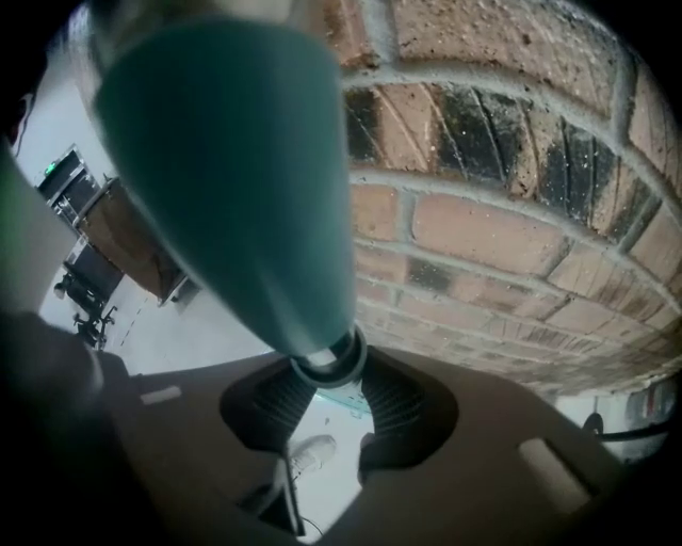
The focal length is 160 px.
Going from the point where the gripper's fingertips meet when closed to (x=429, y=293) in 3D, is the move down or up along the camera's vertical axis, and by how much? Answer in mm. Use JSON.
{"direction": "up", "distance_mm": 24}

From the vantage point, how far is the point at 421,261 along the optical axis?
0.138 meters

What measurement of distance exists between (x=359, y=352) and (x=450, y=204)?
106 millimetres

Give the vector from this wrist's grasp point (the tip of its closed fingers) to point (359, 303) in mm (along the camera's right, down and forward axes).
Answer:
(38, 7, 163)

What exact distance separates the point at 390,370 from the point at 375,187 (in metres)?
0.111

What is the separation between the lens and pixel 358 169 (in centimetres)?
9.8

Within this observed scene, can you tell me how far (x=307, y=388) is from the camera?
85 millimetres

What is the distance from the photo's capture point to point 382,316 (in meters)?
0.273

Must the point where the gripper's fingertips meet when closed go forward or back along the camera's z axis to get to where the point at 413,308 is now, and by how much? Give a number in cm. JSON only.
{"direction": "forward", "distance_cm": 10.0}

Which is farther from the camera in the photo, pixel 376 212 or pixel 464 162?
pixel 376 212

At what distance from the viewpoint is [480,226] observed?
87mm

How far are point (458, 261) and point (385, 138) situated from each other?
0.108m

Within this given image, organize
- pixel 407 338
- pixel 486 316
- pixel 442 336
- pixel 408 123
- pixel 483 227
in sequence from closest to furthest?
pixel 408 123
pixel 483 227
pixel 486 316
pixel 442 336
pixel 407 338

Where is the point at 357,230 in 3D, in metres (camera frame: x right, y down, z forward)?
(0.014, -0.034, 0.143)

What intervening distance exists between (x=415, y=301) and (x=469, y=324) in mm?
87

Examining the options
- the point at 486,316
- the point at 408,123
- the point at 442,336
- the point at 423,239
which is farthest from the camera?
the point at 442,336

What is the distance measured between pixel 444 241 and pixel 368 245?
0.069 meters

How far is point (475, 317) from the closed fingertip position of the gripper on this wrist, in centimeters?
17.9

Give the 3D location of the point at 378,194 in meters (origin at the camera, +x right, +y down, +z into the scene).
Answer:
(0.026, -0.052, 0.107)

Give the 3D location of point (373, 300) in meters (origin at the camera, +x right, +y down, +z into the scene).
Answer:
(0.048, 0.049, 0.239)

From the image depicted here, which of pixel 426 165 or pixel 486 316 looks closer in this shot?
pixel 426 165

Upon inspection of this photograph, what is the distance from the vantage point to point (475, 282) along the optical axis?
12.2 cm

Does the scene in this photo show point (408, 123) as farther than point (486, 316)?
No

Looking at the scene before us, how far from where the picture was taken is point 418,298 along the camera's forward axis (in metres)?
0.182

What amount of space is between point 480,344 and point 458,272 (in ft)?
0.640

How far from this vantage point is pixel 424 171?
0.080 m

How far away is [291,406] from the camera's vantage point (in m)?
0.070
